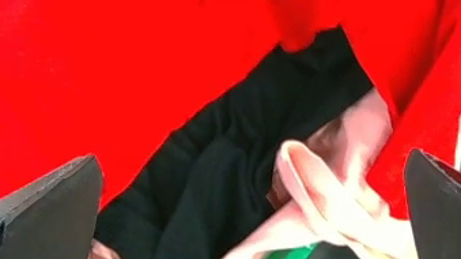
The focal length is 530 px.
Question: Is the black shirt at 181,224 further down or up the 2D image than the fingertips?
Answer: down

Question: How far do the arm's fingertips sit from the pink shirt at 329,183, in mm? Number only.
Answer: 181

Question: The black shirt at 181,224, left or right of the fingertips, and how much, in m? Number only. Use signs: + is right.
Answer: -0.047

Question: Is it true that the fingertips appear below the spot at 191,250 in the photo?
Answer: no

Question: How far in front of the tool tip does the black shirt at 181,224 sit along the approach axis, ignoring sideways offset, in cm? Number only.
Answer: 8.0

